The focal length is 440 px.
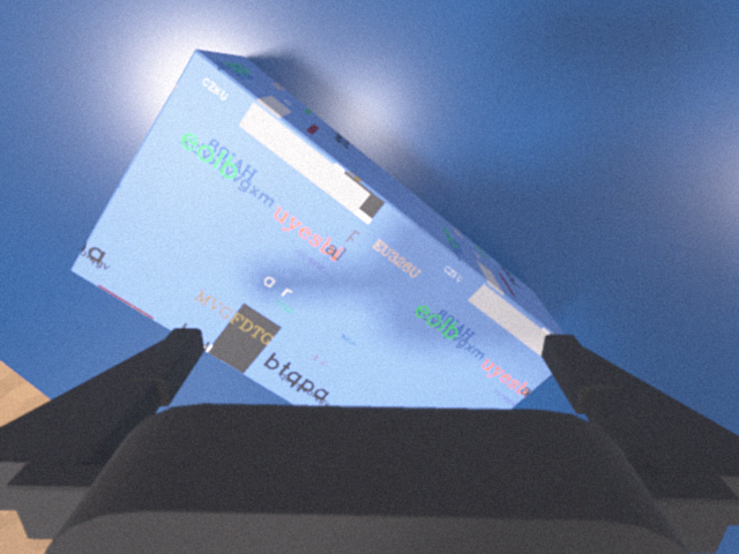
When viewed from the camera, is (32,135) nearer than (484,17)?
No

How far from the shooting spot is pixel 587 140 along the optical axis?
209 millimetres

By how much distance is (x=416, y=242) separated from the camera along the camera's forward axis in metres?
0.167

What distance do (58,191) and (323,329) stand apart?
0.509 feet

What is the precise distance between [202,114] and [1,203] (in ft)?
0.494

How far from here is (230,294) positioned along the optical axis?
17.7 centimetres

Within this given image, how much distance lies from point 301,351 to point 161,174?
0.087 metres

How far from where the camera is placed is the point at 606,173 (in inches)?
8.49

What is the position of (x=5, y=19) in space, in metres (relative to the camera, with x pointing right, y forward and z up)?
(-0.156, 0.190, 0.110)

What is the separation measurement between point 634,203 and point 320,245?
16.2 centimetres

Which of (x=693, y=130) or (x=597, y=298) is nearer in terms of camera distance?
(x=693, y=130)

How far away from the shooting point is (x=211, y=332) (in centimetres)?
18.4

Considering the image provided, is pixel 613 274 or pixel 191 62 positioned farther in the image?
pixel 613 274

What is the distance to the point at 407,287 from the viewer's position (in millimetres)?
175

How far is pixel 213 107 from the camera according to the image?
0.148 metres

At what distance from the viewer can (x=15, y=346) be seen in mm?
259

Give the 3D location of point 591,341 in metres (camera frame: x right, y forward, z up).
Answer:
(0.127, 0.255, -0.037)

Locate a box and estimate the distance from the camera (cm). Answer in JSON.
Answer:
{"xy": [307, 257], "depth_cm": 17.0}
